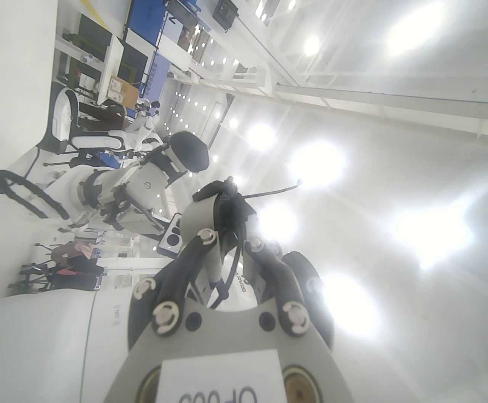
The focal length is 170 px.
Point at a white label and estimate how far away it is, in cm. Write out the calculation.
Location: (251, 377)
Opposite edges: (160, 376), (281, 376)
Apparent size = 281 − 160 = 121 px
Real size ≈ 3.5 cm
Depth = focal length × real size ÷ apparent size = 170 × 3.5 ÷ 121 = 4.9 cm
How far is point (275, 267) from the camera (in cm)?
7.9
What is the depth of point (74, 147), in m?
2.184
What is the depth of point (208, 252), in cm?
8.7
